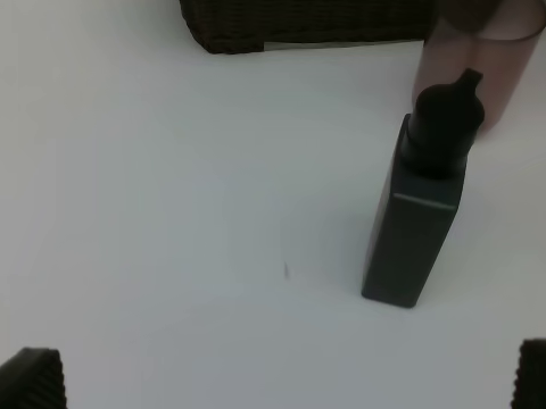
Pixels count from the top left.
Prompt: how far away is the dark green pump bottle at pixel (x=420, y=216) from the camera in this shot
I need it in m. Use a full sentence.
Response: The dark green pump bottle at pixel (x=420, y=216) has a depth from the camera of 0.333m.

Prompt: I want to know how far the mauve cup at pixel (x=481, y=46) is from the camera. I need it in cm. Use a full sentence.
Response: From the viewpoint of this photo, the mauve cup at pixel (x=481, y=46) is 42.1cm away.

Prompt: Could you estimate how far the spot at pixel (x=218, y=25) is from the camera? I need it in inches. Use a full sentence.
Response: Measured from the camera, the spot at pixel (x=218, y=25) is 19.8in away.

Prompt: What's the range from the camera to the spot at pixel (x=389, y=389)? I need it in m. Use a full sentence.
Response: Looking through the camera, the spot at pixel (x=389, y=389) is about 0.382m away.

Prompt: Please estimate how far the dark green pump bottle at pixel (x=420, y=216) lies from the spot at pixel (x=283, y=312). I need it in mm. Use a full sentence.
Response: Between the dark green pump bottle at pixel (x=420, y=216) and the spot at pixel (x=283, y=312), the distance is 113mm.

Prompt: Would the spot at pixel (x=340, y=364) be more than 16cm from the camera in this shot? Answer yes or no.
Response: Yes.

